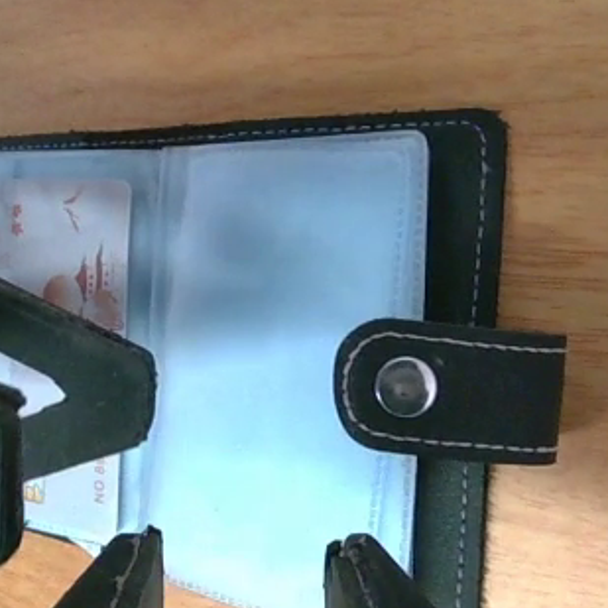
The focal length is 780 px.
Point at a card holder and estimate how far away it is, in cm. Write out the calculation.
Location: (286, 233)
Edge pixels: (218, 126), (224, 598)
Size in the image = sqrt((224 - 218)**2 + (598 - 126)**2) = 472 px
Real size ~ 10.4 cm
Depth = focal length * real size / size in the image = 780 * 10.4 / 472 = 17.2 cm
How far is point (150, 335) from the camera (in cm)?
17.7
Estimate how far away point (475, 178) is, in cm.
14.3
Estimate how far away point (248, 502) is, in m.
0.164
